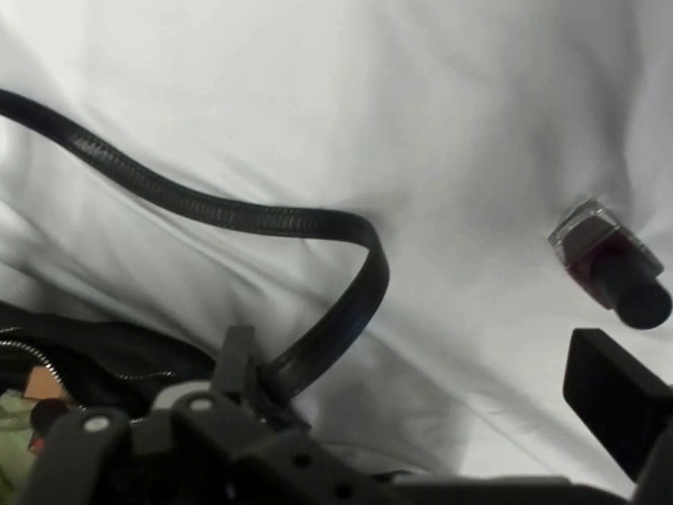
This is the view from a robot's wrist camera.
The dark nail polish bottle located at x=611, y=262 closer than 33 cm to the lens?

yes

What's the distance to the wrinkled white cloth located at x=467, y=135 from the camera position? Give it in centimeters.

27.1 cm

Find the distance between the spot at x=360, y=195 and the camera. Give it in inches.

11.3 in

